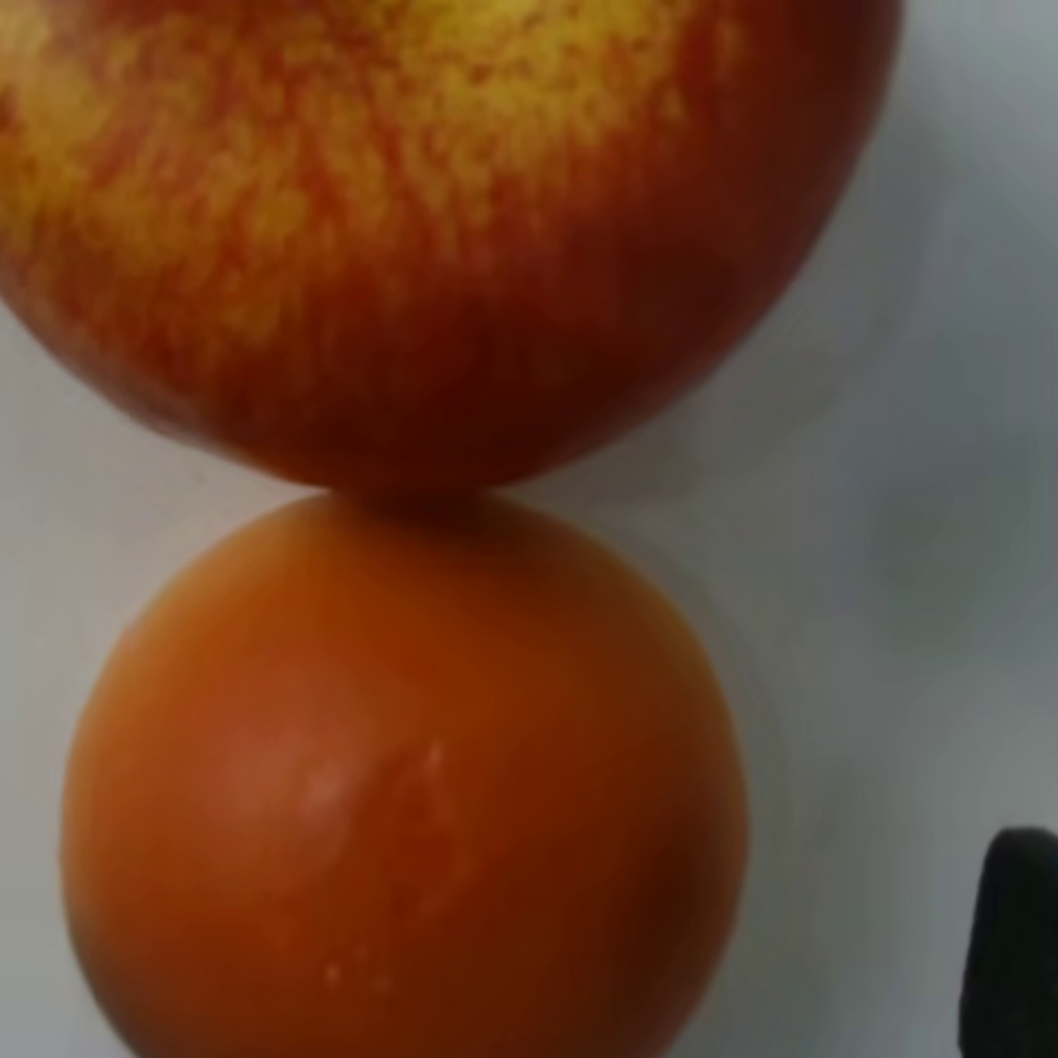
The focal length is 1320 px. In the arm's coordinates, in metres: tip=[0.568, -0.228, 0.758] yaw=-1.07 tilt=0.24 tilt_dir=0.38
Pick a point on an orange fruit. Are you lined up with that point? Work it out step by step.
Orange fruit: at (408, 794)
Going straight down, the gripper lands at: (459, 879)
Error right in the image ≈ -0.005 m
Error up in the image ≈ 0.014 m
Image right, in the arm's axes = (cos(yaw), sin(yaw)) = (cos(-1.07), sin(-1.07)) = (0.480, -0.877)
Image up, in the arm's axes = (-sin(yaw), cos(yaw)) = (0.877, 0.480)
Move = error right · image right + error up · image up = -0.005 · (0.480, -0.877) + 0.014 · (0.877, 0.480) = (0.010, 0.011) m
New position = tip + move = (0.568, -0.228) + (0.010, 0.011) = (0.578, -0.217) m
Length of the move = √(0.010² + 0.011²) = 0.015 m
Lined up (within 0.02 m)? 0.015 < 0.02, so yes
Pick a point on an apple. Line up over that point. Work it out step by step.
Apple: at (378, 221)
Going straight down, the gripper lands at: (459, 879)
Error right in the image ≈ -0.007 m
Error up in the image ≈ 0.055 m
Image right, in the arm's axes = (cos(yaw), sin(yaw)) = (cos(-1.07), sin(-1.07)) = (0.480, -0.877)
Image up, in the arm's axes = (-sin(yaw), cos(yaw)) = (0.877, 0.480)
Move = error right · image right + error up · image up = -0.007 · (0.480, -0.877) + 0.055 · (0.877, 0.480) = (0.045, 0.033) m
New position = tip + move = (0.568, -0.228) + (0.045, 0.033) = (0.613, -0.195) m
Length of the move = √(0.045² + 0.033²) = 0.056 m
Lined up before moving (within 0.02 m)? 0.056 ≥ 0.02, so no
